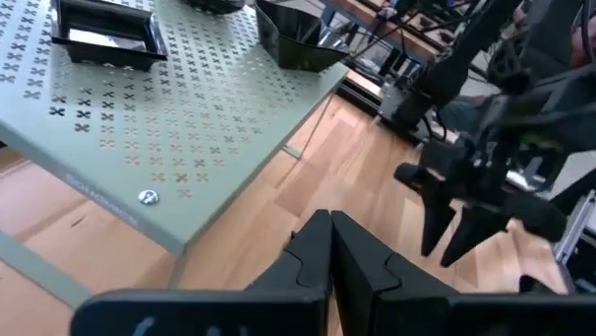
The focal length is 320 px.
### Give the depth of the stand @ <185, 120> relative to the camera.
20.0 cm.

### Which sits in front relative to the camera, the spot at pixel <355, 136> or the spot at pixel <261, 197>?
The spot at pixel <261, 197>.

### In the actual world, the stand @ <185, 120> is how far from the spot at pixel <519, 91>?
34.3 cm.

### Need the closer of the spot at pixel <406, 50> and the spot at pixel <111, 30> to the camera.
The spot at pixel <111, 30>.

